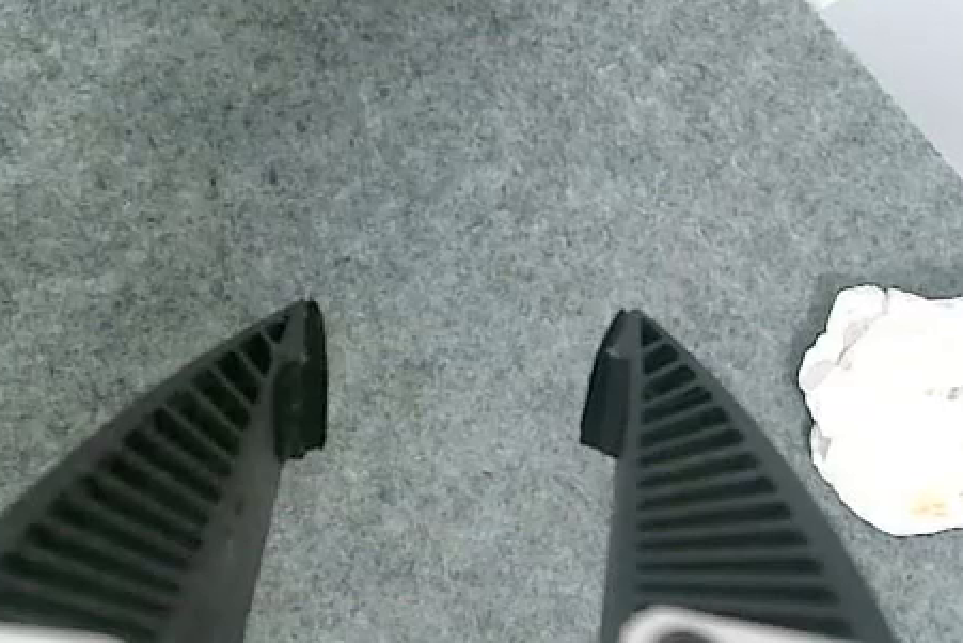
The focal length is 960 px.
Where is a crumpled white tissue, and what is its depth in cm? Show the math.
Location: (932, 396)
Edges: (924, 297), (947, 529)
Size in the image = √((947 − 924)² + (529 − 297)²) = 233 px
Actual size ≈ 6.3 cm
Depth = focal length × actual size ÷ size in the image = 960 × 6.3 ÷ 233 = 26.0 cm
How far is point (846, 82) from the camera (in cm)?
29.4
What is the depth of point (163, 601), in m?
0.084
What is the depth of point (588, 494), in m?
0.254
